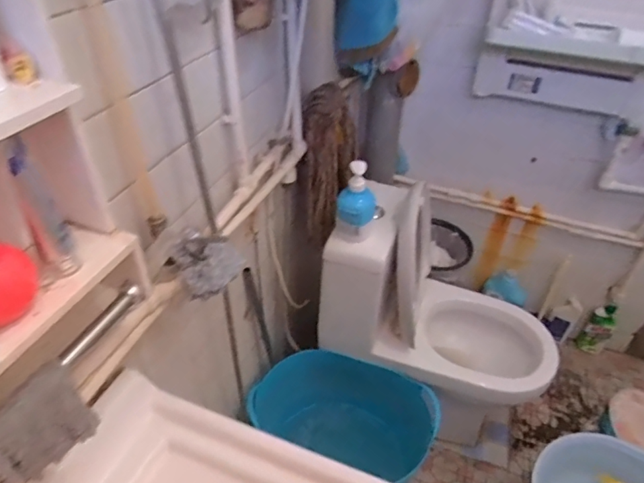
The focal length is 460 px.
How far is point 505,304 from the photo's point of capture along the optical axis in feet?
4.632

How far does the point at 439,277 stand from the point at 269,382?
0.658 m

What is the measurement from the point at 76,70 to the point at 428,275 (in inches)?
47.79

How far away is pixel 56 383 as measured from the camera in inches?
17.40

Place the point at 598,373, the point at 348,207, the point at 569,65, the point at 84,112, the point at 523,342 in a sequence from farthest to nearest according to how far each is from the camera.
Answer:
the point at 598,373, the point at 523,342, the point at 569,65, the point at 348,207, the point at 84,112

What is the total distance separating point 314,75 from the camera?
1.157 meters

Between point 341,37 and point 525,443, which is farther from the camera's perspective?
point 525,443

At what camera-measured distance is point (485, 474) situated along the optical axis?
1.454m

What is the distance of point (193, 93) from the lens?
0.775 meters

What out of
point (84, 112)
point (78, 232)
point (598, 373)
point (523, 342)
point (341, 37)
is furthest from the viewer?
point (598, 373)

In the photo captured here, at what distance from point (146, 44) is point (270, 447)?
0.568 m

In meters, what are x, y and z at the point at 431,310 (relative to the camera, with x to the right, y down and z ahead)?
(0.364, 0.229, 1.517)

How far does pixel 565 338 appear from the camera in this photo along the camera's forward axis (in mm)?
1875

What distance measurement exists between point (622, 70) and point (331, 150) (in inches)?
32.66

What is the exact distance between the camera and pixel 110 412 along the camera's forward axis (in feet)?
2.189

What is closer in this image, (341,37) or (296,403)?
(341,37)

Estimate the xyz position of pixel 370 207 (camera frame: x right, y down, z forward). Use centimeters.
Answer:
(11.5, -8.1, 107.9)

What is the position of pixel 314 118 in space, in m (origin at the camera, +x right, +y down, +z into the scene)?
(-0.016, -0.285, 1.062)

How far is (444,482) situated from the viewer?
4.564 ft

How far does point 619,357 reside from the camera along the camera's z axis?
1.833 m

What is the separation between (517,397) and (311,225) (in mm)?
728

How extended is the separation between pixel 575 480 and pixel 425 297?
2.051 ft
